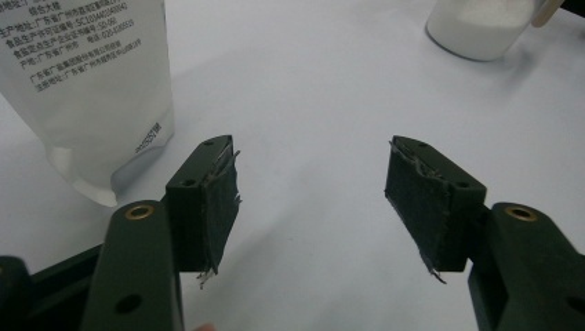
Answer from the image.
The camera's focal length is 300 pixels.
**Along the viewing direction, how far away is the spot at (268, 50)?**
approx. 233 mm

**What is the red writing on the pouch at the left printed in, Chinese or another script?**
The writing is dark rather than red, and it is mostly Chinese characters.

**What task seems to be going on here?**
Possibly reaching to pick up something on the table

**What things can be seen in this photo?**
A white pouch with printed text, part of a container holding something white, and two dark gripper jaws over a white surface.

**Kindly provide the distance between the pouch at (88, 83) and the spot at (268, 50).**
approx. 149 mm

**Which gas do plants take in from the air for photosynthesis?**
Carbon dioxide

